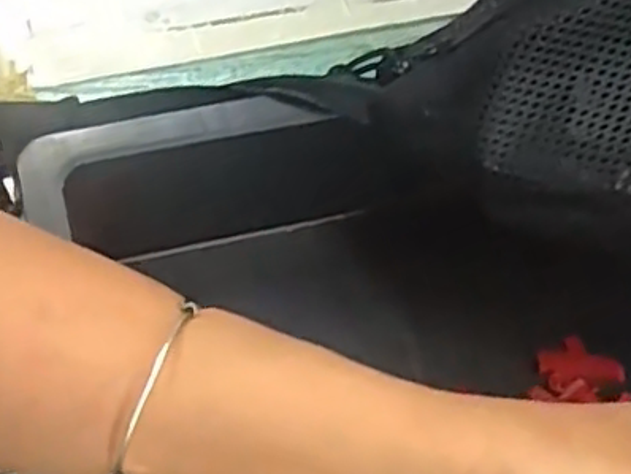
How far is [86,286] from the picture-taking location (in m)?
0.265

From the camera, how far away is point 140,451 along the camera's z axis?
0.260 meters

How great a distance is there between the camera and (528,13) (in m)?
0.324

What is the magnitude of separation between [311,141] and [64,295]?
0.154 metres

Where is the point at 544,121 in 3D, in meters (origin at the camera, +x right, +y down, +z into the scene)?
(0.080, -0.041, 0.328)

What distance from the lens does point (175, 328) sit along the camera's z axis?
266mm

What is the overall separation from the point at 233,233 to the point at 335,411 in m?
0.182

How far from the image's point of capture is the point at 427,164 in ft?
1.152

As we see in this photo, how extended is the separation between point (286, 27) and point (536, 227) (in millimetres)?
209

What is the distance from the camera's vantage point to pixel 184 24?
1.602ft

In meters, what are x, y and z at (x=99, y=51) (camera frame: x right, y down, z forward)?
(-0.118, -0.101, 0.474)

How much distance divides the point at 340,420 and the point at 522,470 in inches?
2.06

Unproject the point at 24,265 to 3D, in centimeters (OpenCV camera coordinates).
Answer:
(-8.8, 0.9, 26.3)

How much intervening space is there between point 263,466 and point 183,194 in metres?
0.161

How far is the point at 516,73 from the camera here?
1.069ft

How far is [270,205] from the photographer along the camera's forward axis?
0.421 meters

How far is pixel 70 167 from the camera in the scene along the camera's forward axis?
34.9cm
